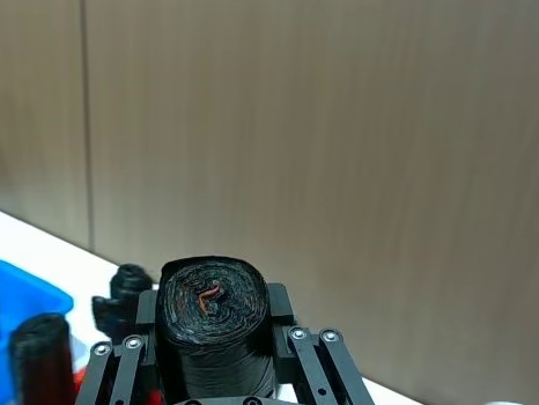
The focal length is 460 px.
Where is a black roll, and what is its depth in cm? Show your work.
Position in the image: (213, 299)
Edge pixels: (158, 332), (267, 324)
Size in pixels = √((267 − 158)² + (332 − 324)²) = 109 px
Real size ≈ 3.3 cm
Depth = focal length × real size / size in pixels = 460 × 3.3 / 109 = 13.9 cm
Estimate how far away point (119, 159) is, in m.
0.652
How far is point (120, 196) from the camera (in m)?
0.669
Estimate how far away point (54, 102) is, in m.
0.705
